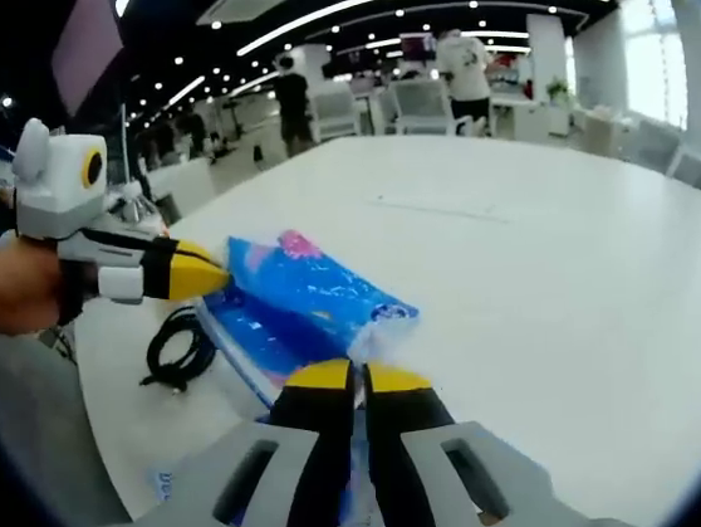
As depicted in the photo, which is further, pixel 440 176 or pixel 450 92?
pixel 450 92

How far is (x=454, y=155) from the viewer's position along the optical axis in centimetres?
65.6

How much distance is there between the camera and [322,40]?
4.119 metres

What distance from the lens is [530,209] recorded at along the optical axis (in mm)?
365

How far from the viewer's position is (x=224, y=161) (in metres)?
4.650

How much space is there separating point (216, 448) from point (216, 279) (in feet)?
0.424

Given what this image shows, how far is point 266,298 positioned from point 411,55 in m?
3.359

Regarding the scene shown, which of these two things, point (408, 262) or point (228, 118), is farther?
point (228, 118)

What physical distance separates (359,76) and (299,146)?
1.328 m

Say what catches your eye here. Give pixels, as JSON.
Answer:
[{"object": "black cable", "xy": [176, 342]}]

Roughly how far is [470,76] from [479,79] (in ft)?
0.308

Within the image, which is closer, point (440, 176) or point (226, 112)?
point (440, 176)

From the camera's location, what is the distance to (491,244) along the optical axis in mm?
314

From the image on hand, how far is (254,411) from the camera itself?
191 millimetres

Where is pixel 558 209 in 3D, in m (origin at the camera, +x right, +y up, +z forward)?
(0.354, 0.085, 0.347)

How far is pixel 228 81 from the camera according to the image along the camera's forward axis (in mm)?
4067

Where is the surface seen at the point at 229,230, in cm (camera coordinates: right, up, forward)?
(-24.6, 6.3, 49.9)

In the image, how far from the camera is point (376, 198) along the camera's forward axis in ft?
1.610
